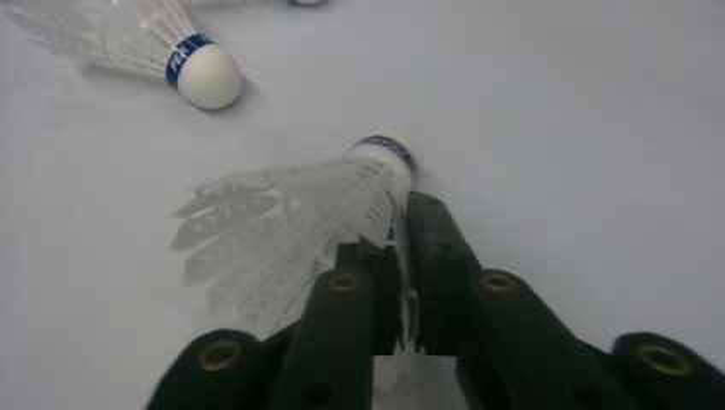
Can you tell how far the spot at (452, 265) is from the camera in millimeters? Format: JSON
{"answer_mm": 74}
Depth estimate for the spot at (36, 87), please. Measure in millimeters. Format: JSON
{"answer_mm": 165}
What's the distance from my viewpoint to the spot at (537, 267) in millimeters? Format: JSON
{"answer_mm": 130}
